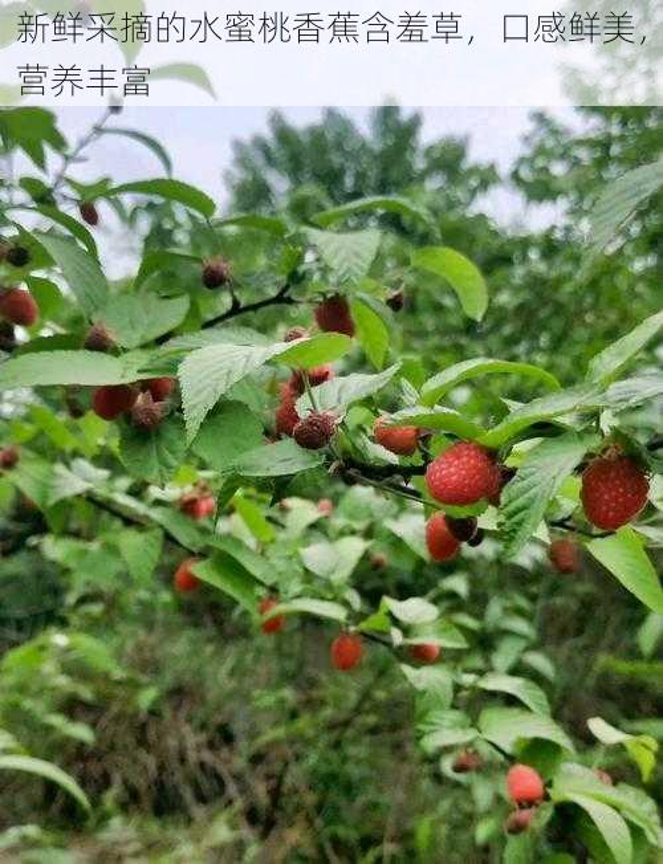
Estimate the distance from the camera to the raspberry located at x=613, y=492.

11.1 inches

Estimate the distance from the camera to the green leaf located at x=476, y=371.

11.2 inches

Estimate the distance from the camera to the surface at x=283, y=456.

12.4 inches

